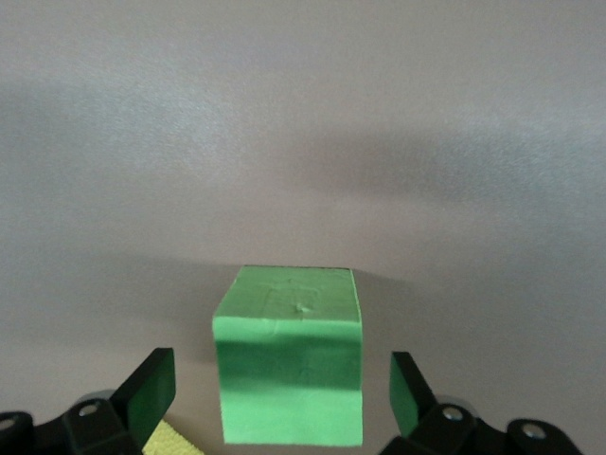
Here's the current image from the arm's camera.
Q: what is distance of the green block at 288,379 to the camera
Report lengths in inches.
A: 5.9 inches
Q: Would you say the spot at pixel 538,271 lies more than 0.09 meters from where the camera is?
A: yep
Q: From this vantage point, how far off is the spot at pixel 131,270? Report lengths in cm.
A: 20.6 centimeters
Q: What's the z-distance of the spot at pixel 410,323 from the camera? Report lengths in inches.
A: 8.1 inches
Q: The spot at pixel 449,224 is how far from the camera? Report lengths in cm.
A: 19.2 centimeters
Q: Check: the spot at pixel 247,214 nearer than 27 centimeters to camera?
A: yep
